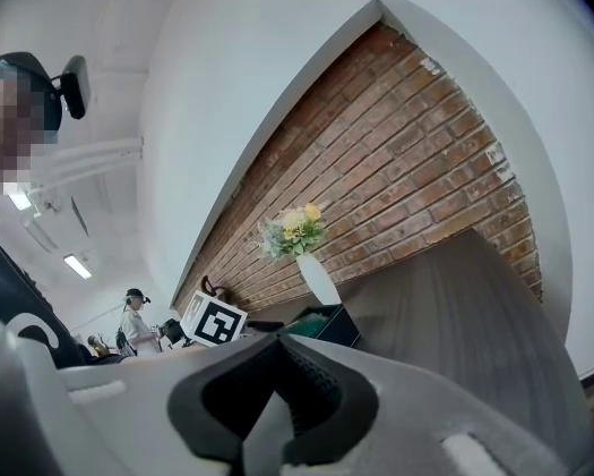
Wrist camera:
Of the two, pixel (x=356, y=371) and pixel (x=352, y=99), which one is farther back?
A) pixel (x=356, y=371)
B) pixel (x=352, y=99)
B) pixel (x=352, y=99)
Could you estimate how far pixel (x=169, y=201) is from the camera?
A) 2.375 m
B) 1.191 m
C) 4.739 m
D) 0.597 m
B) 1.191 m
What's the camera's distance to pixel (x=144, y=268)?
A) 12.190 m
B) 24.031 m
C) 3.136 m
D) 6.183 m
C) 3.136 m
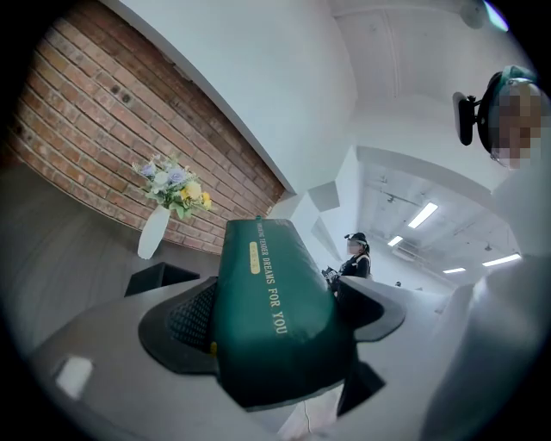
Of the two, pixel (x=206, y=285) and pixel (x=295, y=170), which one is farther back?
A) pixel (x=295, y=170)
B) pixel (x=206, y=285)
A) pixel (x=295, y=170)
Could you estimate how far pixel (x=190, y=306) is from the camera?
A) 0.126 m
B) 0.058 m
B) 0.058 m
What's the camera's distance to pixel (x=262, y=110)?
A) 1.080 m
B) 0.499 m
B) 0.499 m
